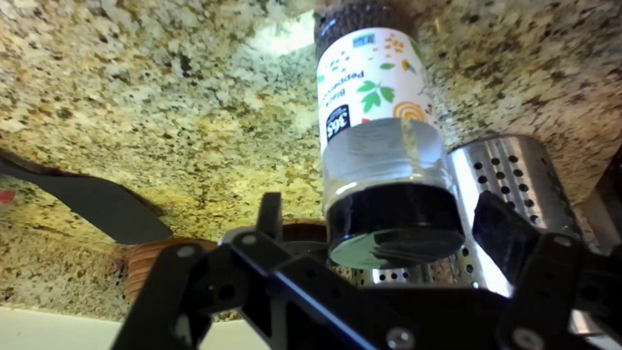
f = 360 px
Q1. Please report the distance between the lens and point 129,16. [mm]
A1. 227

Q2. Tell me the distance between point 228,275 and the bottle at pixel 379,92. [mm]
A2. 125

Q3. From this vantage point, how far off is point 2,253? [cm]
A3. 49.0

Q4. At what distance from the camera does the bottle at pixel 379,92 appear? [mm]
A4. 190

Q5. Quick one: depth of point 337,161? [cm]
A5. 18.7

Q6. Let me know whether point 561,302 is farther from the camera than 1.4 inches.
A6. Yes.

